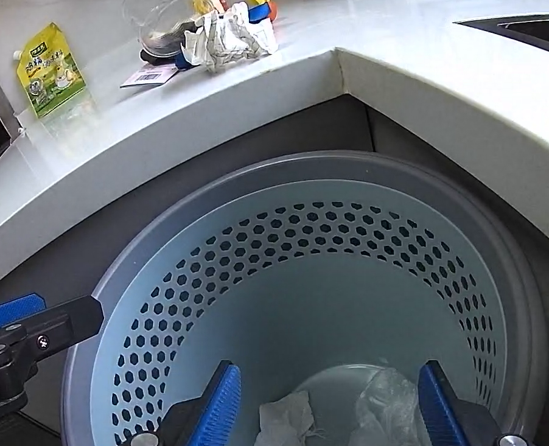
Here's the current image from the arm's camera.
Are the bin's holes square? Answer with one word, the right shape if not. Hexagonal
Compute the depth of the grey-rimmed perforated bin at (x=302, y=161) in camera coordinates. 25.7 cm
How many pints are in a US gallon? Eight pints
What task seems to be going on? Trash from the counter seems to be getting thrown into a bin.
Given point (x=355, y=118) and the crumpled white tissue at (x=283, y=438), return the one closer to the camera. Point (x=355, y=118)
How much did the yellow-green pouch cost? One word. Unknown
